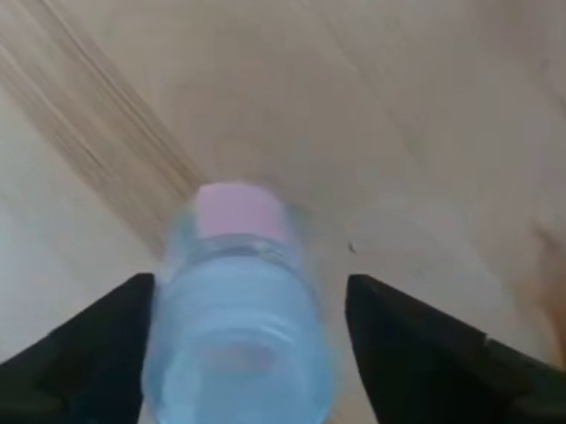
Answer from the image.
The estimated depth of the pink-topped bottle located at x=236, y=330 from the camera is 8.2 cm.
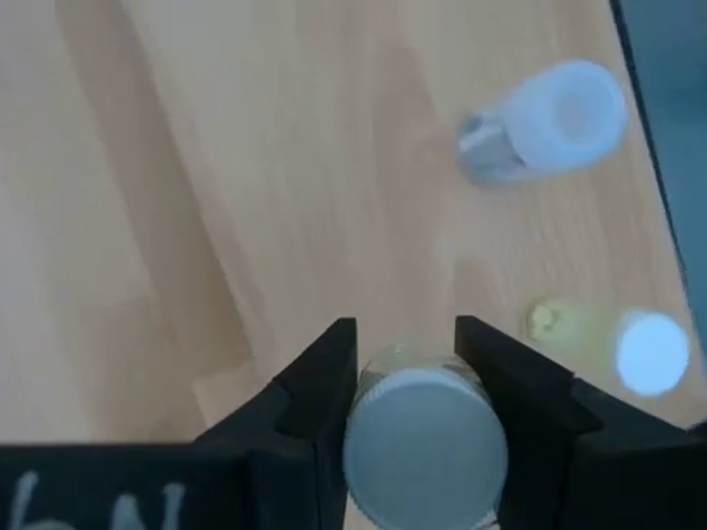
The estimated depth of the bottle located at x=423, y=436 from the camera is 7.4 cm.
